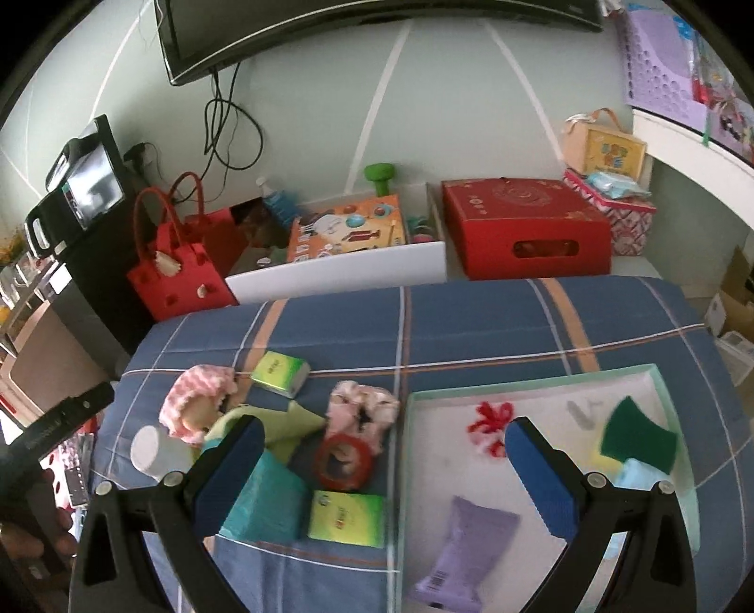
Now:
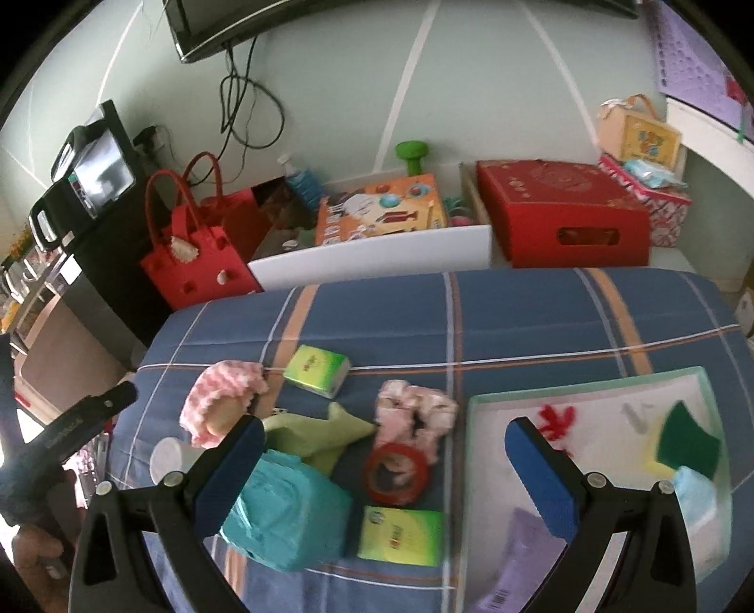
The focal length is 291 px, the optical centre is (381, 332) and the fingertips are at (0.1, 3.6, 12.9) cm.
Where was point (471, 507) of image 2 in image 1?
[408, 493]
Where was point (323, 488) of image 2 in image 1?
[279, 474]
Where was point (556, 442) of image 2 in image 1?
[491, 434]
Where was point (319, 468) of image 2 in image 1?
[277, 457]
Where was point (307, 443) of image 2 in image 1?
[266, 434]
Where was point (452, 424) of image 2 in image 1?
[394, 418]
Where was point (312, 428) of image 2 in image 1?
[270, 421]
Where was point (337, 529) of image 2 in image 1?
[290, 511]
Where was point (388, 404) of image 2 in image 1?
[338, 401]
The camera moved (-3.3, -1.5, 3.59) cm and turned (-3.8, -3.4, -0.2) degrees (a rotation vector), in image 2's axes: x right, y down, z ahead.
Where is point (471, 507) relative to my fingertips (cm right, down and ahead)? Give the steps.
In image 1: (408, 493)
Lens distortion: too large to triangulate
Depth ≈ 19.6 cm
Right of the camera ≈ 7.2 cm
Down from the camera ≈ 14.1 cm
Offset = (right, down, depth) − fingertips = (7.2, 14.1, 19.6) − (0.1, 3.6, 12.9) = (7.1, 10.5, 6.7) cm
Is that point where the fingertips would close? no
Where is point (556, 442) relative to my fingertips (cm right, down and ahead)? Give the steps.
In image 1: (491, 434)
Lens distortion: too large to triangulate
Depth ≈ 19.5 cm
Right of the camera ≈ 14.3 cm
Down from the camera ≈ 9.0 cm
Offset = (right, down, depth) − fingertips = (14.3, 9.0, 19.5) − (0.1, 3.6, 12.9) = (14.2, 5.4, 6.6) cm
Is that point where the fingertips would close? no
